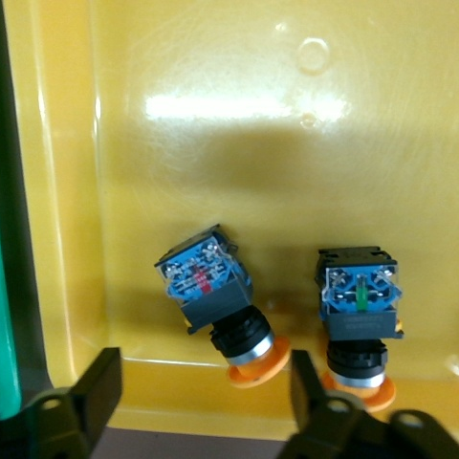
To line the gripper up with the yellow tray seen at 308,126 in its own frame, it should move 5 centimeters to the right and 11 centimeters up.
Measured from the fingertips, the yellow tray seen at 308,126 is 12 centimeters away.
